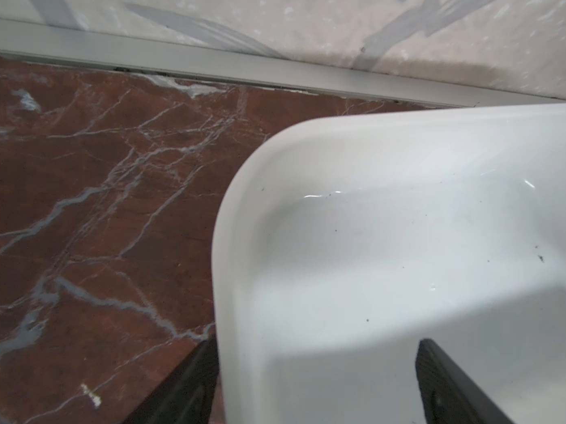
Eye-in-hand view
Say how much deeper the point at <556, 350> sits than the point at <295, 410>.
A) 4.7 cm
B) 2.4 cm
C) 9.1 cm
B) 2.4 cm
Find the distance between the point at <37, 193> and the camera.
A) 15.1 cm
B) 10.8 cm
A) 15.1 cm
Checking: how far is the point at <271, 309> from my camera right now?
A) 5.1 cm
B) 15.4 cm
C) 2.9 cm
D) 8.9 cm
B) 15.4 cm
